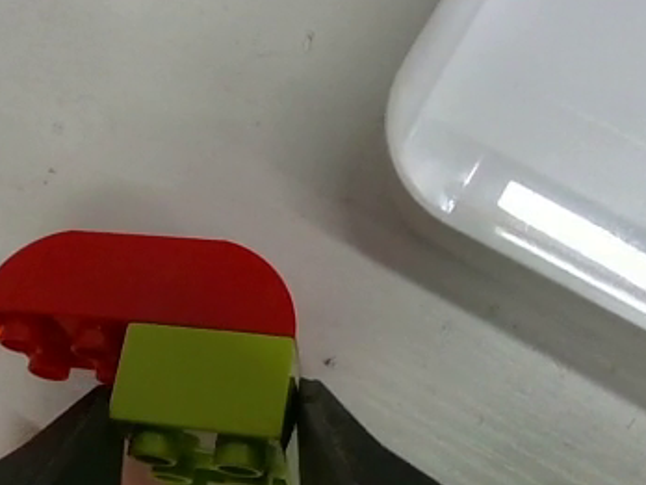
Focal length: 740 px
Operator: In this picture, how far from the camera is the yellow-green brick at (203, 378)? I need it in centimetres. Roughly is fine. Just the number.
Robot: 13
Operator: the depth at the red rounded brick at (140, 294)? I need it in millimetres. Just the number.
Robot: 135
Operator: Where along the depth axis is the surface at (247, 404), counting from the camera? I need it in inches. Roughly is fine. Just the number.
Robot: 5
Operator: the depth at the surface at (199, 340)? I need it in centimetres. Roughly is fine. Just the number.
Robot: 13
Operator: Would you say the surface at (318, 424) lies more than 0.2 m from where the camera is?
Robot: no
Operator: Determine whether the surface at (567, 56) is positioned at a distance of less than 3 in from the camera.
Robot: no
